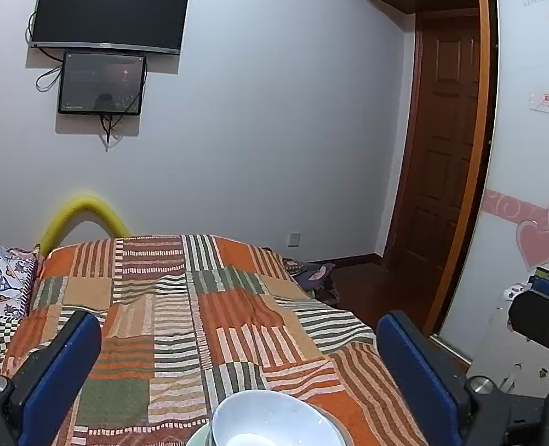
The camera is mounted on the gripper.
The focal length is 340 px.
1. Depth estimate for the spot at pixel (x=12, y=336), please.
Approximately 0.52 metres.
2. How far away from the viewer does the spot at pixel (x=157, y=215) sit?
I'd say 1.67 metres.
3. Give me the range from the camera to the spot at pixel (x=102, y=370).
Maybe 0.46 metres.
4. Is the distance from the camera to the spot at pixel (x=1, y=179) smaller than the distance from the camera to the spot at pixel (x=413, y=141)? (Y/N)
Y
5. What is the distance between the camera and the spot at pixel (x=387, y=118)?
2.33 metres.
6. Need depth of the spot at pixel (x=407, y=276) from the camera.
The depth is 2.37 metres.
